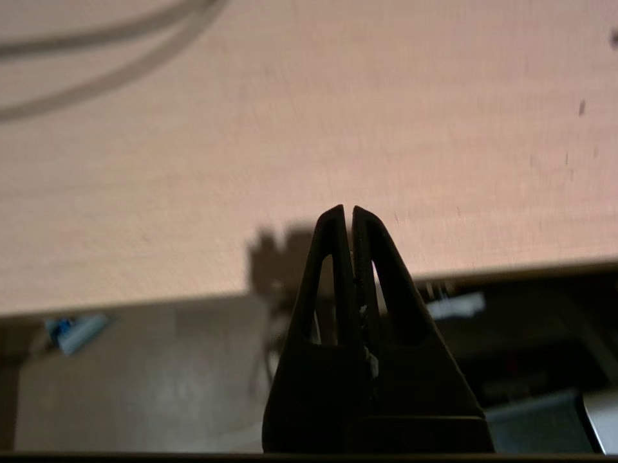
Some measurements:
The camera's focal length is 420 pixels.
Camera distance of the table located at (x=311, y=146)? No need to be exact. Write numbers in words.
eleven inches
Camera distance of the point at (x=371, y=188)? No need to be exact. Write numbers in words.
ten inches
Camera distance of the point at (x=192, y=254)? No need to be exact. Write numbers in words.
ten inches
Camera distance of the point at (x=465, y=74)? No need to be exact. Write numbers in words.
eleven inches
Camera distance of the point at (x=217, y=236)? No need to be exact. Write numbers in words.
ten inches
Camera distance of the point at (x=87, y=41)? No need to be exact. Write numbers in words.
twelve inches
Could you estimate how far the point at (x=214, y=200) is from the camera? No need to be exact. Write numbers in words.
ten inches
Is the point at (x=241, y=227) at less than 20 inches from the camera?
yes
